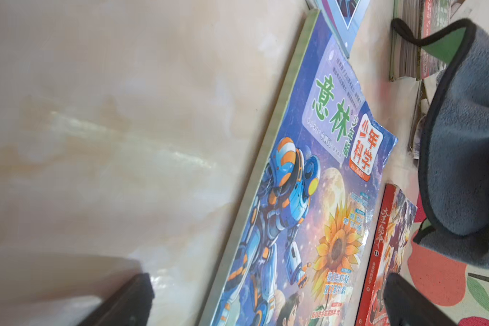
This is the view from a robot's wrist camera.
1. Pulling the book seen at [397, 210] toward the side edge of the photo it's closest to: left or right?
right
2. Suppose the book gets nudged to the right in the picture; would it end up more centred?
no
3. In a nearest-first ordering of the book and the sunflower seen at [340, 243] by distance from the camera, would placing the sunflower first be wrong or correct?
correct
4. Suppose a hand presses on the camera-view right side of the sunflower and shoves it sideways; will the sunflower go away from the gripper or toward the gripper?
toward the gripper
